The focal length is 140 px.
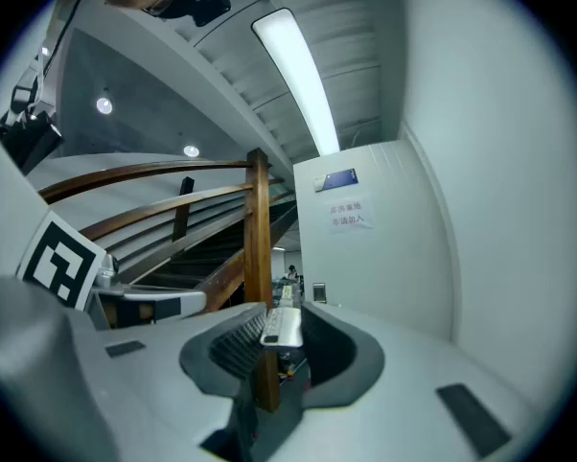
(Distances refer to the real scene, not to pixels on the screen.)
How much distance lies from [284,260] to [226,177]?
2.320 m

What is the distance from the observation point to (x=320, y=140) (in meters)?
1.066

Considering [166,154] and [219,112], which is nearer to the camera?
[219,112]

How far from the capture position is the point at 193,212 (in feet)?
6.427

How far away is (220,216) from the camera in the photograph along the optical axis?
96.76 inches

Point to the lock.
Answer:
[319,293]

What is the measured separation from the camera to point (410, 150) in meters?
0.707

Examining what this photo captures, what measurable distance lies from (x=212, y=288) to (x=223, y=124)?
3.911 feet

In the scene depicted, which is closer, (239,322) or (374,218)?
(239,322)

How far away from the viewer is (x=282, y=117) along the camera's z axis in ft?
3.757

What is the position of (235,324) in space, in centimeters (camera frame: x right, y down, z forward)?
(-2.9, 5.2, 7.0)

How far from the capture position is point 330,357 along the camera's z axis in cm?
6.4

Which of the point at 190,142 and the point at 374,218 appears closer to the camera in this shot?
the point at 374,218

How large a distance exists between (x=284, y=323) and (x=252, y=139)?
137.9 cm

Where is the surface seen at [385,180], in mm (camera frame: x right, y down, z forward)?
(587, -301, 756)

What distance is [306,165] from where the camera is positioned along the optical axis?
99.5 centimetres

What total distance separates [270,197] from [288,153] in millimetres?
658

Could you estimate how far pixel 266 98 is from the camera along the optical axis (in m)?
0.946
